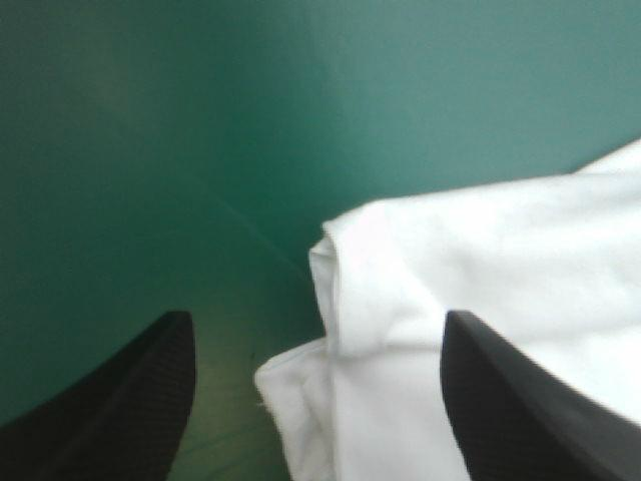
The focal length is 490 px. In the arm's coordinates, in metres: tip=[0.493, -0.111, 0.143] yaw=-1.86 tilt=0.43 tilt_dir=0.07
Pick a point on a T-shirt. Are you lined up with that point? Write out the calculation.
T-shirt: pixel (501, 252)
Going straight down, the gripper lands at: (348, 306)
Gap right in the picture: about 0.053 m
Gap up in the picture: about 0.020 m
Picture right, in the arm's axes = (cos(yaw), sin(yaw)) = (cos(-1.86), sin(-1.86)) = (-0.285, -0.958)
Picture up, in the arm's axes = (-sin(yaw), cos(yaw)) = (0.958, -0.285)
Move = gap right * picture right + gap up * picture up = 0.053 * (-0.285, -0.958) + 0.020 * (0.958, -0.285) = (0.004, -0.056) m
Target = tip + move = (0.493, -0.111) + (0.004, -0.056) = (0.497, -0.167) m
Distance to move = sqrt(0.004^2 + (-0.056)^2) = 0.056 m
Lined up (within 0.02 m)? 0.056 >= 0.02, so no
